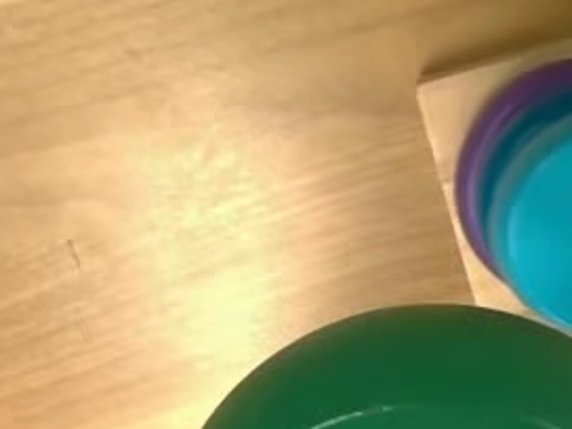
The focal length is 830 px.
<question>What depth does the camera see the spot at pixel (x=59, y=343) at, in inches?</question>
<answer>12.6 in</answer>
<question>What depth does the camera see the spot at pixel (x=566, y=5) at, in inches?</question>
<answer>10.1 in</answer>
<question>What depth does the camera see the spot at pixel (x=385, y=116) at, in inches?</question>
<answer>10.9 in</answer>
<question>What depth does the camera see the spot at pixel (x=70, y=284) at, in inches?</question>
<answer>12.3 in</answer>
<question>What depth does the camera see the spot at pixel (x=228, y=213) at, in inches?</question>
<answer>11.6 in</answer>
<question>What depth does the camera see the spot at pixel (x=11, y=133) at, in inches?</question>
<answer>11.7 in</answer>
